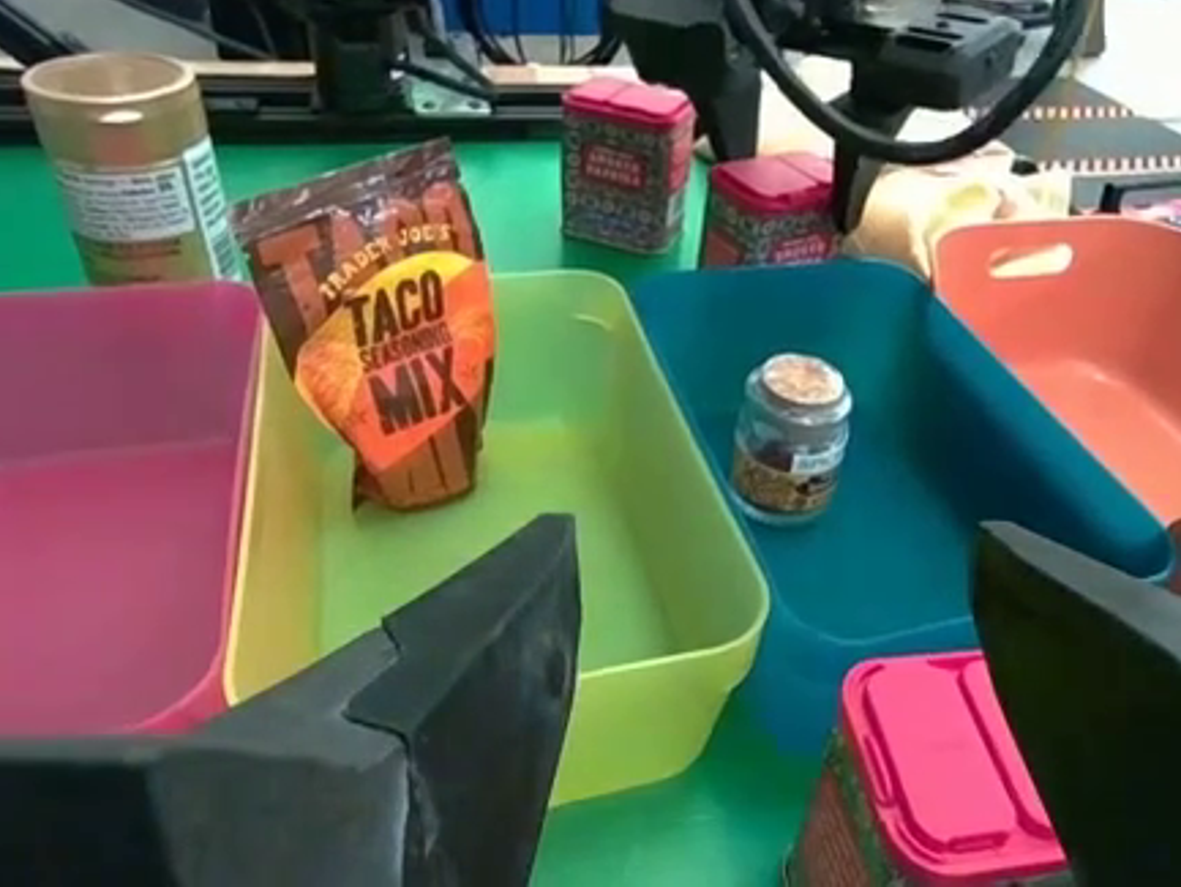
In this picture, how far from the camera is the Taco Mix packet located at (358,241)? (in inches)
Roughly 10.2 in.
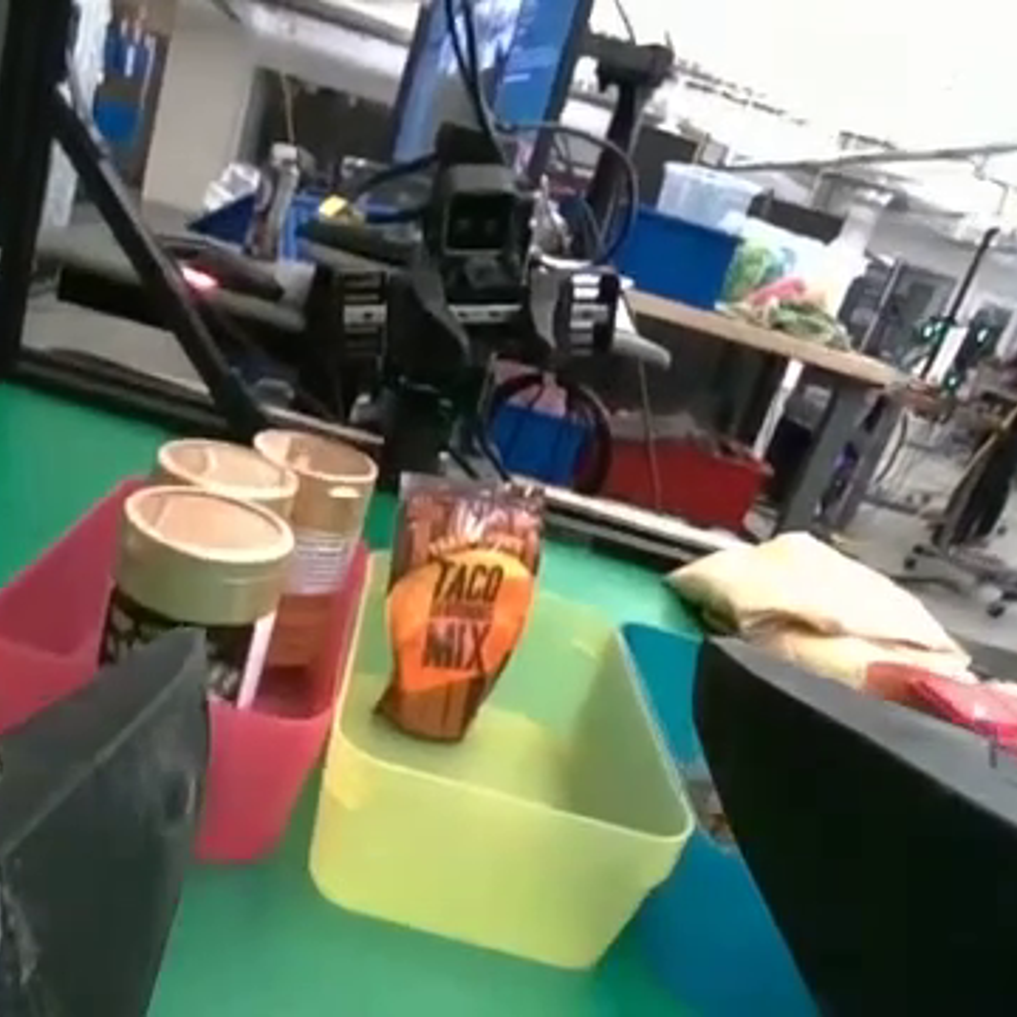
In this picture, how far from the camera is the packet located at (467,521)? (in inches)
Roughly 15.1 in.
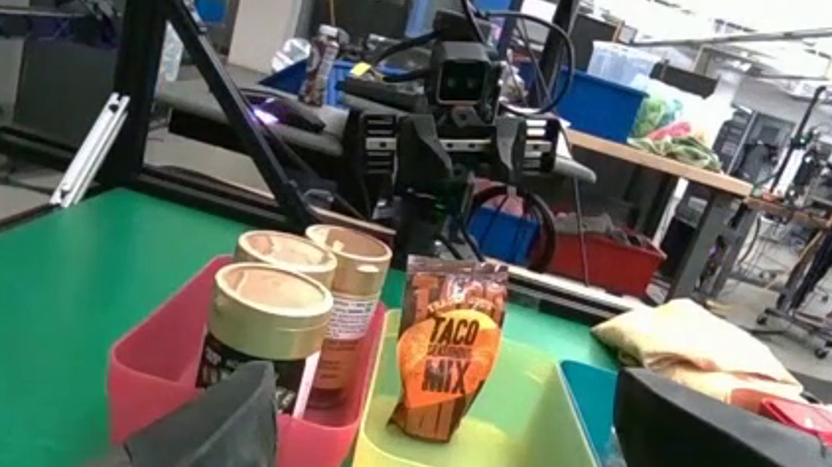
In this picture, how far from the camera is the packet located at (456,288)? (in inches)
Roughly 15.2 in.
